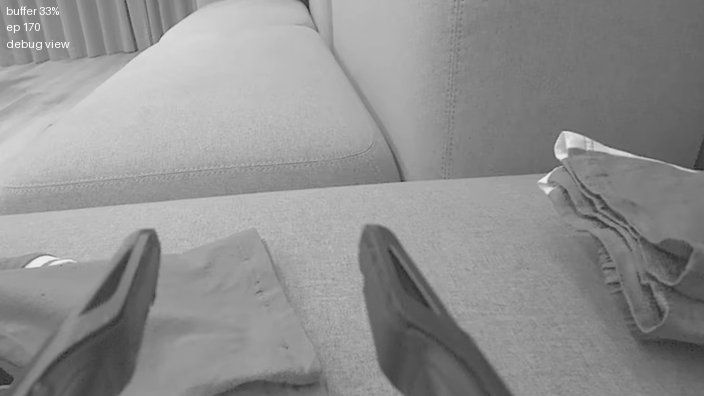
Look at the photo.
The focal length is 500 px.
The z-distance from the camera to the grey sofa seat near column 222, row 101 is 0.74 m.
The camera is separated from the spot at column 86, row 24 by 3.43 m.
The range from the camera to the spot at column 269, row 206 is 0.42 m.
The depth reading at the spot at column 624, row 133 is 0.59 m.
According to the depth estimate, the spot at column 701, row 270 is 0.23 m from the camera.
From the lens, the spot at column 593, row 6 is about 0.52 m away.
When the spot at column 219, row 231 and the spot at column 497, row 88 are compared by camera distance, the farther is the spot at column 497, row 88.
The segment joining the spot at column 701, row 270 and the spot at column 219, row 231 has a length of 0.28 m.
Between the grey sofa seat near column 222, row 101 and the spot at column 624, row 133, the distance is 0.51 m.
